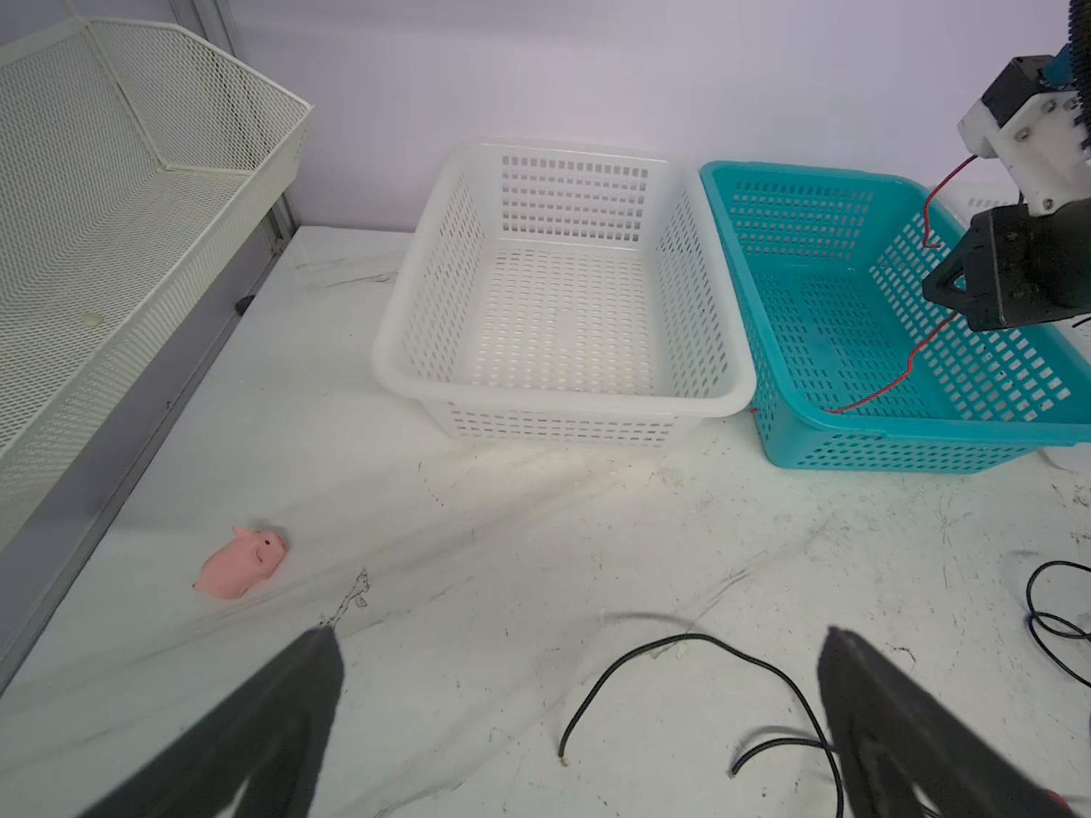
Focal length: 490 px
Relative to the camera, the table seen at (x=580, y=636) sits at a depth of 324 mm.
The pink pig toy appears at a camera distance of 311 mm.
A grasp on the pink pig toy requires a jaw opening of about 33 mm.
